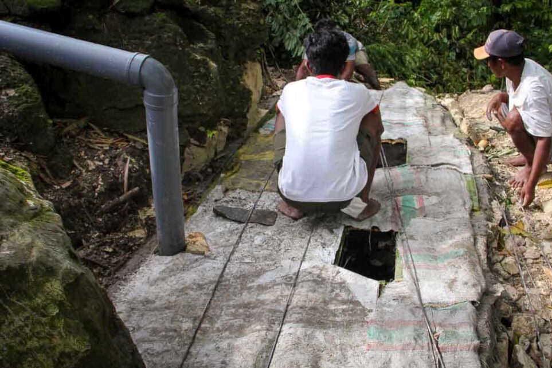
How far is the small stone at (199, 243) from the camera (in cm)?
330.3
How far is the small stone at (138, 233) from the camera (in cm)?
356.4
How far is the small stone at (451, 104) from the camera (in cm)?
625.0
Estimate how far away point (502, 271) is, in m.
3.457
